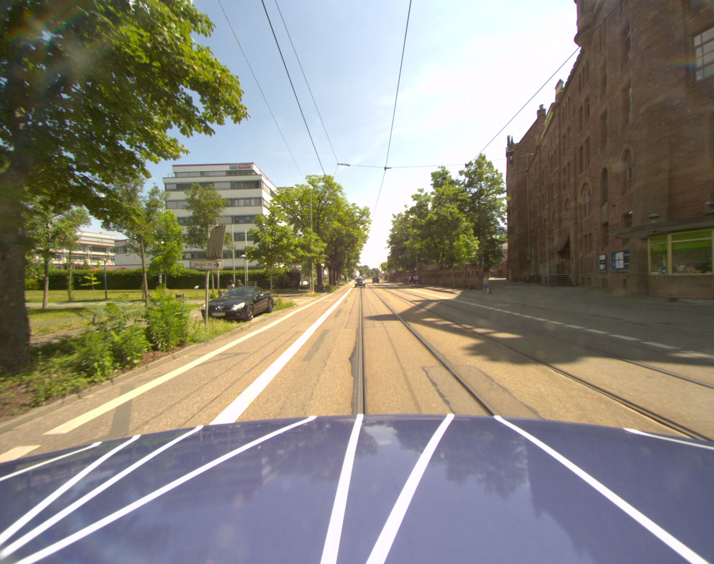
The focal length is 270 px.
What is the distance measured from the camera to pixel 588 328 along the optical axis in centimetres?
795

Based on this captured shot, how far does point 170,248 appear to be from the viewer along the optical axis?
34683mm

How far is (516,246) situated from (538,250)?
14133 millimetres

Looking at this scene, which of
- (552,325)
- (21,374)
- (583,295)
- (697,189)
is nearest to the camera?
(21,374)

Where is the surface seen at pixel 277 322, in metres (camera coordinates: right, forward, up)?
(-3.31, 11.27, -1.68)

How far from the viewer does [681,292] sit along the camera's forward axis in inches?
403

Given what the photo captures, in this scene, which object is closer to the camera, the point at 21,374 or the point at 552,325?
the point at 21,374

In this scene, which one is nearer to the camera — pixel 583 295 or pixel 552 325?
pixel 552 325

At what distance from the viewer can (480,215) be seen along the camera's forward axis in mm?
42037

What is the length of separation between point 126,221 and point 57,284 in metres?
55.9

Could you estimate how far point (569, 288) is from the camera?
22044mm

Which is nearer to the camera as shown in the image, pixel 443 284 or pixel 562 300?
pixel 562 300

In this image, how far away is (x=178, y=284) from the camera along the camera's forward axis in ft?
138

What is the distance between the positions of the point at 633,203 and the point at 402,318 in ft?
49.2

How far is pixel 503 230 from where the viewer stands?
41.6m

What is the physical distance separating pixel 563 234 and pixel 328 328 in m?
29.9

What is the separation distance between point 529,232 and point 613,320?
45.0m

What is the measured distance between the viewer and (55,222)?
5.54 metres

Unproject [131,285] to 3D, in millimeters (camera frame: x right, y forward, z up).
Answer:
(-34899, 41983, -517)

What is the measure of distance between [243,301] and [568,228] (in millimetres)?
31024

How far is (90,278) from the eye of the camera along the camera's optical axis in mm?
37276

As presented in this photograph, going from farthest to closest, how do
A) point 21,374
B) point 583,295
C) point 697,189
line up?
point 583,295
point 697,189
point 21,374

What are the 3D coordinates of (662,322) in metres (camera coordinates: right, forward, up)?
(9.86, 8.47, -1.30)
